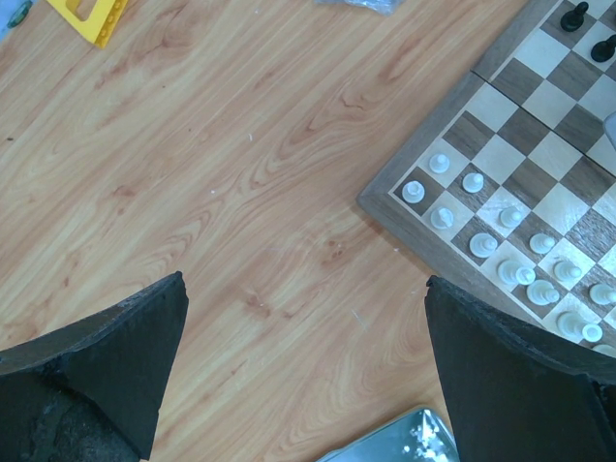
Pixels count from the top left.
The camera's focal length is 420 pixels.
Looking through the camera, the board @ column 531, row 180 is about 32.9 cm away.
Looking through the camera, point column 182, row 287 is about 14.2 cm away.
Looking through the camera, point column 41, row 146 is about 45.4 cm away.
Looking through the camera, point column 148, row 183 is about 42.5 cm away.
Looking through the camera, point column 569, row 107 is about 32.7 cm away.
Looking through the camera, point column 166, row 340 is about 12.6 cm away.
